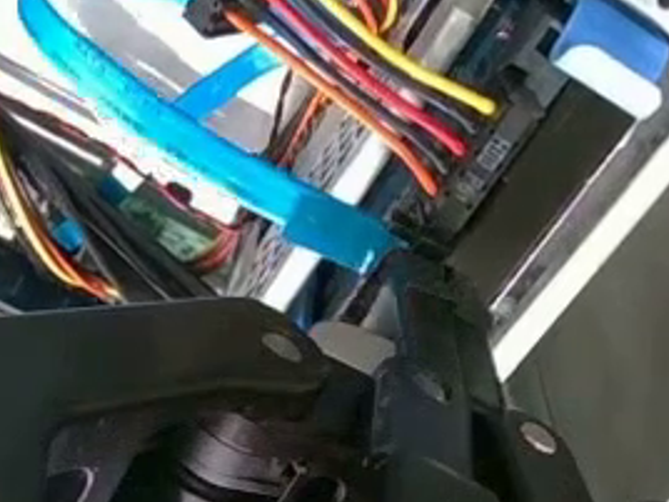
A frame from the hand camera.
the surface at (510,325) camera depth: 17.2 centimetres.
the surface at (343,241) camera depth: 16.2 centimetres.
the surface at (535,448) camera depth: 11.5 centimetres.
